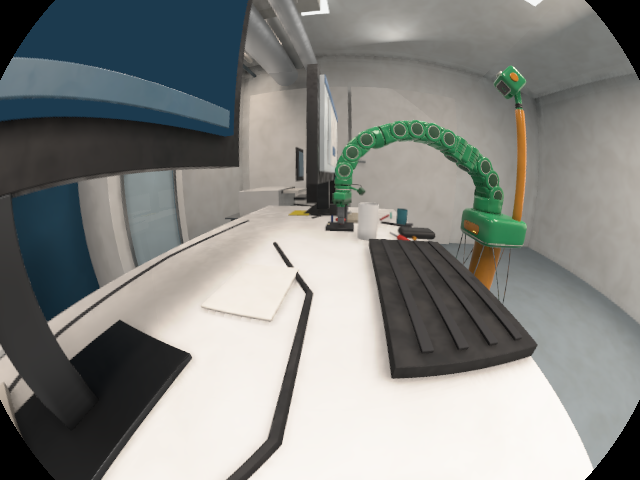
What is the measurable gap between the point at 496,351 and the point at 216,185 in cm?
310.9

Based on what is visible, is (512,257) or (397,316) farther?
(512,257)

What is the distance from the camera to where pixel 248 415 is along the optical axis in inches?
6.67

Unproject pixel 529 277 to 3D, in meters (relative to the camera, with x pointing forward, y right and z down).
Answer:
(1.806, 2.691, 0.482)

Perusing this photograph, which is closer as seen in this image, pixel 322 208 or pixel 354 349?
pixel 354 349

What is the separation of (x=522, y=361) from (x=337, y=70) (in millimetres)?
3761

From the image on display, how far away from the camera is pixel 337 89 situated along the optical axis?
8.653 ft

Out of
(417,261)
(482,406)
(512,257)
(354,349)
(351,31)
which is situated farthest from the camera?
(512,257)

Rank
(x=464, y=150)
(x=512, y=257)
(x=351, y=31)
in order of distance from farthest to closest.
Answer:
(x=512, y=257)
(x=351, y=31)
(x=464, y=150)

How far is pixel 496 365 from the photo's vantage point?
0.646 ft

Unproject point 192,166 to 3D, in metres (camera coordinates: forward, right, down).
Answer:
(0.329, -0.232, -0.133)

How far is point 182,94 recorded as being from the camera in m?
0.229

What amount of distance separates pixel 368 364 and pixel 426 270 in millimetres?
301

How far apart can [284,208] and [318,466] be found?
146.3 cm

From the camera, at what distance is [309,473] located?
0.110 meters

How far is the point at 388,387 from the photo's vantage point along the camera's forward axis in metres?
0.208

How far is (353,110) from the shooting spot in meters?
2.709

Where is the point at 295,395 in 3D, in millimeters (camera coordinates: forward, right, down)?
(203, -28, 179)

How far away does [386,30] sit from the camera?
5.703 ft

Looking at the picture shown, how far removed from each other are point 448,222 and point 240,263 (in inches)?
130.02

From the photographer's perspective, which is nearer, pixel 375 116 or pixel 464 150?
pixel 464 150

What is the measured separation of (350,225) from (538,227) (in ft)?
14.348

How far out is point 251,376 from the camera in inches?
8.86
